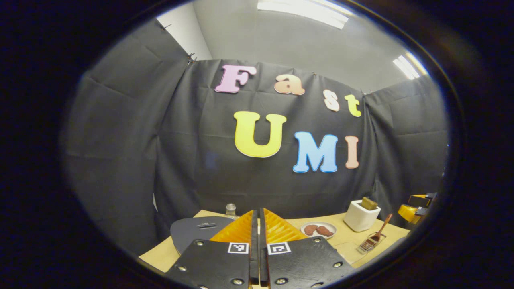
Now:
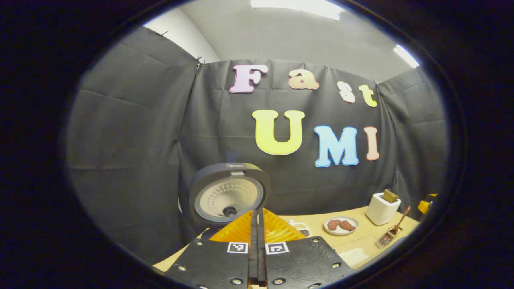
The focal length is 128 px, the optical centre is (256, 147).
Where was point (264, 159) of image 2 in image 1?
[241, 161]
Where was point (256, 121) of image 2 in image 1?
[237, 122]
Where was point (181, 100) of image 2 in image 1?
[166, 94]
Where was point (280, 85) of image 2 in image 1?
[266, 88]
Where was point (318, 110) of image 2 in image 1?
[301, 116]
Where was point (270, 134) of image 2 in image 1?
[250, 136]
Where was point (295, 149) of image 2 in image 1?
[274, 153]
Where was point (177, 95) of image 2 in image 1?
[163, 89]
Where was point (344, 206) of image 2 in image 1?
[320, 212]
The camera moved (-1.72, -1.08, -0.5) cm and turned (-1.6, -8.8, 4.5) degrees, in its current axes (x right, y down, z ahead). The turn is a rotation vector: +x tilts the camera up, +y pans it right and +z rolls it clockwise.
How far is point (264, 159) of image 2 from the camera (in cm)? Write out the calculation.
Same point in image 1: (241, 161)
Lens distortion: small
With the camera's turn undone = (241, 161) rotated by (1.6, 8.8, -4.5) degrees = (262, 158)
Parallax in x = 262 - 264 = -2 px, too small to triangulate
Depth ≈ 82.9 cm
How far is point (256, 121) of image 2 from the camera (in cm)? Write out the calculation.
Same point in image 1: (237, 122)
Lens distortion: small
With the camera's turn undone = (237, 122) rotated by (1.6, 8.8, -4.5) degrees = (255, 119)
Parallax in y = 119 - 121 = -2 px, too small to triangulate
Depth ≈ 87.2 cm
